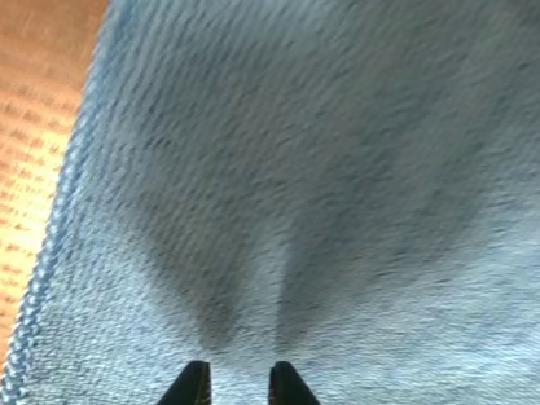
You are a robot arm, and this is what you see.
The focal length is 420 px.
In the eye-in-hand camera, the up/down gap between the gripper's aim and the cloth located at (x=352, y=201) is 1.5 inches up.
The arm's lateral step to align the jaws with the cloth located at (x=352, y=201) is 1.1 inches right.
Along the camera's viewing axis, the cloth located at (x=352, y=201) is 3.7 inches out.
